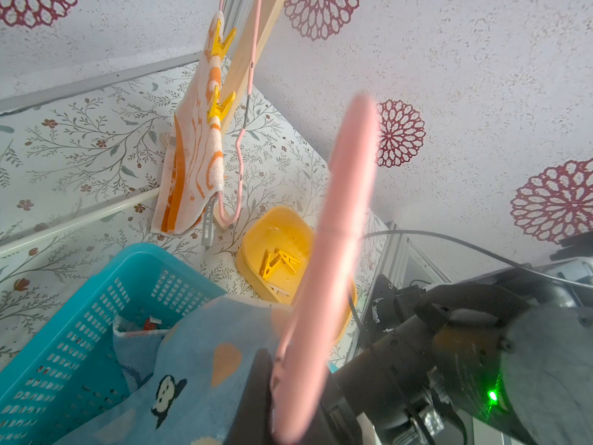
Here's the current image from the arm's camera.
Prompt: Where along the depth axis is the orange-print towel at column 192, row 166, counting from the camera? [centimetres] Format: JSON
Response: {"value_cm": 35.0}

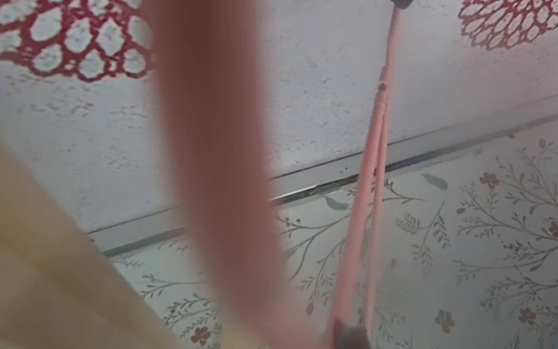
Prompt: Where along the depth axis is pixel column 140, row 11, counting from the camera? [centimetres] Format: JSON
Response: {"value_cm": 32.1}

